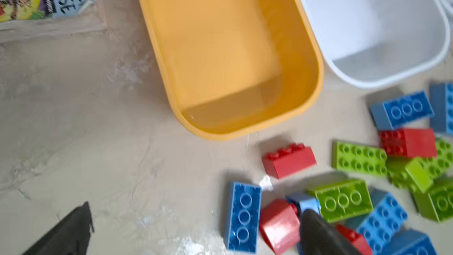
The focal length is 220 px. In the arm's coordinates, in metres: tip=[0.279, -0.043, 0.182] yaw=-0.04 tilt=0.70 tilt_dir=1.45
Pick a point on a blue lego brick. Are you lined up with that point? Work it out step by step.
Blue lego brick: pixel (393, 112)
Spot straight below the gripper: (184, 176)
Error right in the picture ≈ 0.265 m
Error up in the picture ≈ 0.069 m
Picture right, in the arm's axes = (cos(yaw), sin(yaw)) = (cos(-0.04), sin(-0.04)) = (0.999, -0.040)
Picture up, in the arm's axes = (-sin(yaw), cos(yaw)) = (0.040, 0.999)
Move = error right × picture right + error up × picture up = 0.265 × (0.999, -0.040) + 0.069 × (0.040, 0.999) = (0.267, 0.058) m
Goal = tip + move = (0.279, -0.043) + (0.267, 0.058) = (0.546, 0.015) m
Length of the move = √(0.267² + 0.058²) = 0.273 m
Lined up (within 0.02 m)? 0.273 ≥ 0.02, so no
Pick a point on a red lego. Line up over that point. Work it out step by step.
Red lego: pixel (292, 158)
Spot straight below the gripper: (184, 176)
Error right in the picture ≈ 0.118 m
Error up in the picture ≈ 0.019 m
Picture right, in the arm's axes = (cos(yaw), sin(yaw)) = (cos(-0.04), sin(-0.04)) = (0.999, -0.040)
Picture up, in the arm's axes = (-sin(yaw), cos(yaw)) = (0.040, 0.999)
Move = error right × picture right + error up × picture up = 0.118 × (0.999, -0.040) + 0.019 × (0.040, 0.999) = (0.119, 0.014) m
Goal = tip + move = (0.279, -0.043) + (0.119, 0.014) = (0.398, -0.029) m
Length of the move = √(0.119² + 0.014²) = 0.120 m
Lined up to begin with (within 0.02 m)? 0.120 ≥ 0.02, so no
